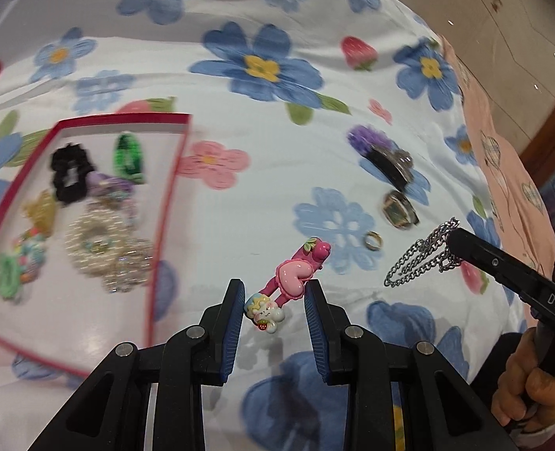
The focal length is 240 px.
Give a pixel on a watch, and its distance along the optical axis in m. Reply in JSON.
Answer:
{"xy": [399, 209], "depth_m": 0.292}

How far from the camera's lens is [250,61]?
412mm

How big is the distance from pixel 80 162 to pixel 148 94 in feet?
0.53

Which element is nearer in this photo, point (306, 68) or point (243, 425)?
point (243, 425)

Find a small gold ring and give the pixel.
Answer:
(374, 240)

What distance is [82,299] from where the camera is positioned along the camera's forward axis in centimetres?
14.1

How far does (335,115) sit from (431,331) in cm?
39.2

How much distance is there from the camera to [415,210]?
1.086 feet

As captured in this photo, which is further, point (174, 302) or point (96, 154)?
point (96, 154)

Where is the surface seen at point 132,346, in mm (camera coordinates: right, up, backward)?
(-51, -42, -66)

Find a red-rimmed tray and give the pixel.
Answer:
[168,186]

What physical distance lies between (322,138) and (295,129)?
0.05m

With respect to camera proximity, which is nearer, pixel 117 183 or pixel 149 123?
pixel 117 183

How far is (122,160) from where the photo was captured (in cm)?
22.2

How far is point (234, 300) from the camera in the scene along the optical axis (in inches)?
4.00

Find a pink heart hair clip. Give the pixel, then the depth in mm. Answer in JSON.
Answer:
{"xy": [290, 284], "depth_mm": 119}

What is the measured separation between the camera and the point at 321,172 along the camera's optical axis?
306 mm

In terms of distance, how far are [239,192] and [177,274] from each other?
0.359 ft

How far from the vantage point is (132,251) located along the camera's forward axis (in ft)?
0.55

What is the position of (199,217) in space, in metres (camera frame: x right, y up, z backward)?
(-0.072, 0.008, -0.219)

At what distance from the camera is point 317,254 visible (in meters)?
0.13
